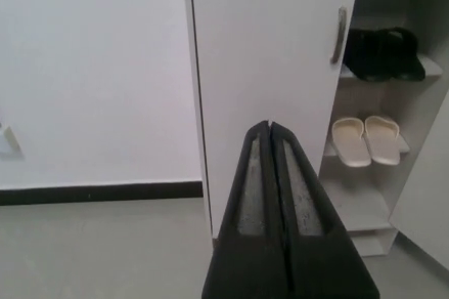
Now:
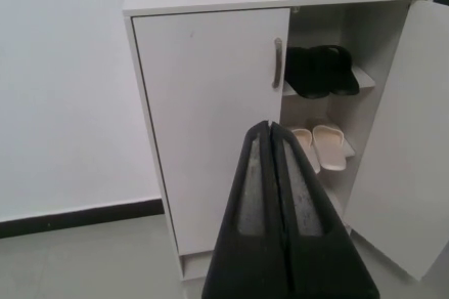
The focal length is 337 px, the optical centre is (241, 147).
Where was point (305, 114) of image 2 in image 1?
[356, 104]
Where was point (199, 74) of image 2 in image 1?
[255, 41]
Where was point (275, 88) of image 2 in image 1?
[333, 65]
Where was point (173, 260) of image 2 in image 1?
[206, 242]
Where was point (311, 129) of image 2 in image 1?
[363, 119]
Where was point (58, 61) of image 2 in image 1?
[113, 30]
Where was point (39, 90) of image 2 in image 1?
[92, 59]
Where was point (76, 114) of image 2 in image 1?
[124, 85]
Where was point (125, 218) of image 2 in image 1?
[162, 197]
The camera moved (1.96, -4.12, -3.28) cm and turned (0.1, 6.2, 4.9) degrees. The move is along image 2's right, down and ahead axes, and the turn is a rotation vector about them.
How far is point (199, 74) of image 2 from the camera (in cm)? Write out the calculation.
Same point in image 1: (255, 41)
Lens distortion: small
Without the rotation = (255, 41) rotated by (-0.1, -6.2, -4.9) degrees = (209, 42)
Parallax in y = 42 - 74 = -32 px
Pixels from centre = 42 - 147 = -105 px
Depth = (focal length * move down - pixels from centre * move ahead) / parallax = (337 * (-4.12) - (-105) * (-3.28)) / (-32) = (-1388.44 - 344.4) / (-32) = -1732.84 / (-32) = 54.2 cm
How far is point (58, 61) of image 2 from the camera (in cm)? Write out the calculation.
Same point in image 1: (113, 30)
Lens distortion: small
Without the rotation = (113, 30) rotated by (-0.1, -6.2, -4.9) degrees = (59, 38)
Parallax in y = 38 - 61 = -23 px
Pixels from centre = 38 - 147 = -109 px
Depth = (focal length * move down - pixels from centre * move ahead) / parallax = (337 * (-4.12) - (-109) * (-3.28)) / (-23) = (-1388.44 - 357.52) / (-23) = -1745.96 / (-23) = 75.9 cm
